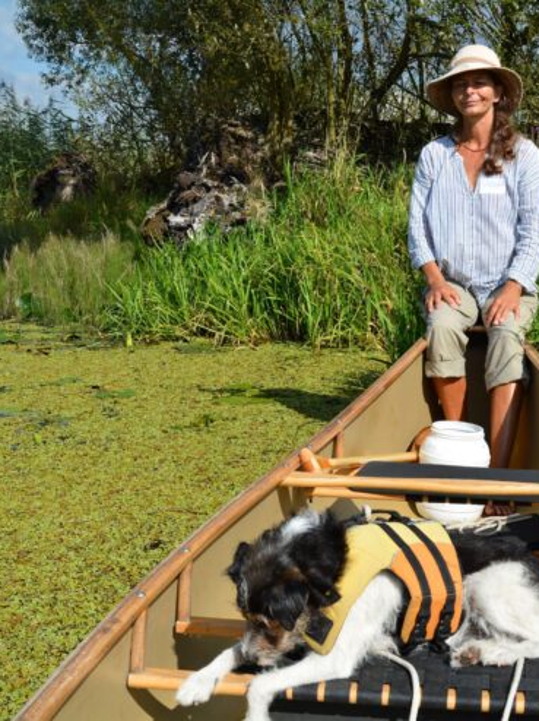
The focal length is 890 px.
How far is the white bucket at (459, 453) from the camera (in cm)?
308.8
